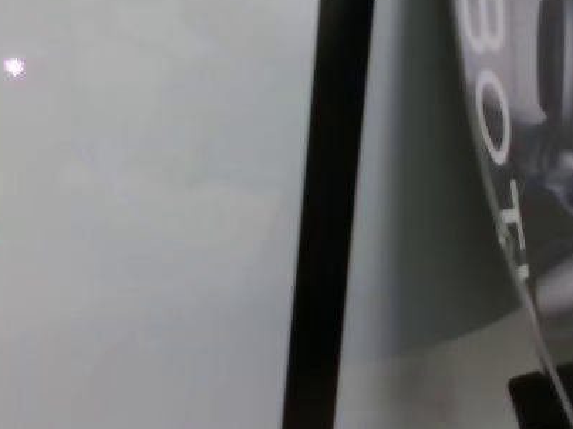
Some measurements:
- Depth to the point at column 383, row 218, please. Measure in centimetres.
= 18.0
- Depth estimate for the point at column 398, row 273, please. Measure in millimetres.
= 186
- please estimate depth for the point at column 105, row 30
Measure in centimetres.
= 13.3
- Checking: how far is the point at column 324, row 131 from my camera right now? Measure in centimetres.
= 16.4
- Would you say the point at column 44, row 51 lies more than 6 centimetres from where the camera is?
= yep
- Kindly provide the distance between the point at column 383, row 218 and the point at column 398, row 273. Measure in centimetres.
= 1.4
